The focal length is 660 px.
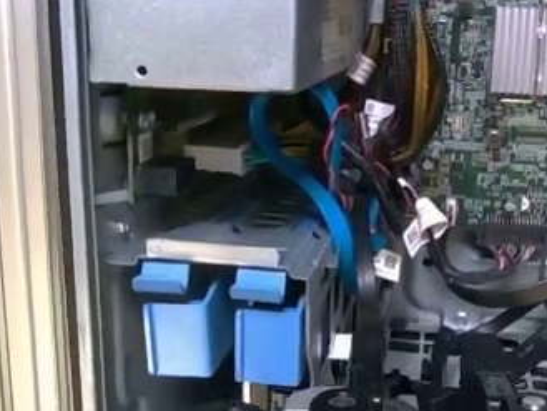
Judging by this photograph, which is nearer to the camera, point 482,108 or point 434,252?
point 482,108

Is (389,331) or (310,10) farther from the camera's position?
(389,331)

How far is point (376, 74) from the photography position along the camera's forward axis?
308mm

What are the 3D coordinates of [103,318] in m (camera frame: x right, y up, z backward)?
(-0.055, -0.037, -0.230)

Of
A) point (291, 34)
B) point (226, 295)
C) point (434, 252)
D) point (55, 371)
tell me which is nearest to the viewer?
point (291, 34)

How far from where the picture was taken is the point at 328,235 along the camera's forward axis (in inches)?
9.77

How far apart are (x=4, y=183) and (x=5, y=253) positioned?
0.142 ft

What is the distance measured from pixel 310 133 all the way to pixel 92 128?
100mm

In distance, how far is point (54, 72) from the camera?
0.196m

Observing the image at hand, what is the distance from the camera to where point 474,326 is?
33.5 centimetres

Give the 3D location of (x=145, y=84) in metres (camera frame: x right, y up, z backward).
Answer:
(-0.037, 0.036, -0.196)

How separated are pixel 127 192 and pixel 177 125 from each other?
0.099 feet

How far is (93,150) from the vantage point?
0.697 ft

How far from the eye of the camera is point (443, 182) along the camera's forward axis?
324 millimetres

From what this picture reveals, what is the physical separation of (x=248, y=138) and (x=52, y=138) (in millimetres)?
174

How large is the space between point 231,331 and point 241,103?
0.335 feet

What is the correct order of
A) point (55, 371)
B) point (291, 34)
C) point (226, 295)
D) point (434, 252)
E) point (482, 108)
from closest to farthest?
point (291, 34) < point (226, 295) < point (482, 108) < point (434, 252) < point (55, 371)

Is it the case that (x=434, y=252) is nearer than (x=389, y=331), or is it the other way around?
(x=434, y=252)

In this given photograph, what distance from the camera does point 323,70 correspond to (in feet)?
0.731

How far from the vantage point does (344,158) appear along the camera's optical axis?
0.834 ft

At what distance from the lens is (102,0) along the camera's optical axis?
192 millimetres

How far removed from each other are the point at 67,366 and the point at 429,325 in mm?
232

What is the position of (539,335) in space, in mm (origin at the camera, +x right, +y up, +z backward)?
(80, -39, -192)
